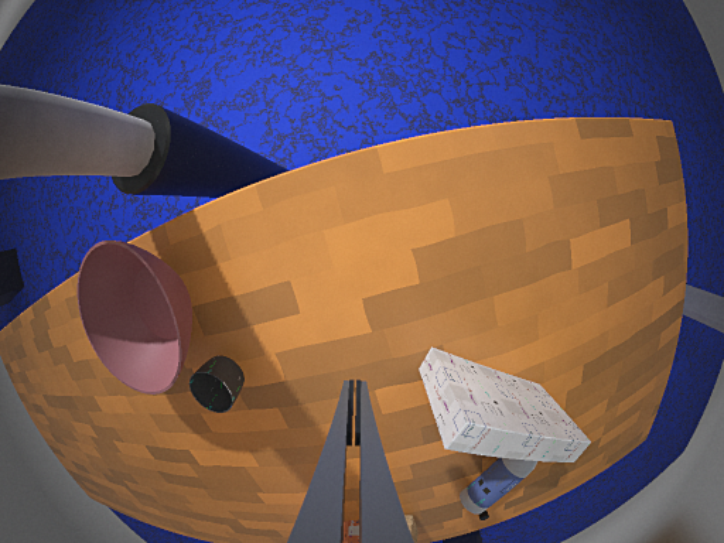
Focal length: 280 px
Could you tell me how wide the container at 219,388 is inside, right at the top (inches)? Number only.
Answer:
1.8
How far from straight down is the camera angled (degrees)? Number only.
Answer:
12
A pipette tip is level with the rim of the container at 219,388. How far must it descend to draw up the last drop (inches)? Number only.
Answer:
1.3
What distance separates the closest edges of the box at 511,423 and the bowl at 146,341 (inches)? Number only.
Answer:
7.6
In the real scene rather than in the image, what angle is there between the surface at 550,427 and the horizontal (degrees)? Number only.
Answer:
90
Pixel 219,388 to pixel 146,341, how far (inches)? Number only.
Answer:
3.7
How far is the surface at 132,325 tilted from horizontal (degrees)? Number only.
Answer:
59
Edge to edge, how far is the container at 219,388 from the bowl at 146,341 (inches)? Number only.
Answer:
0.5
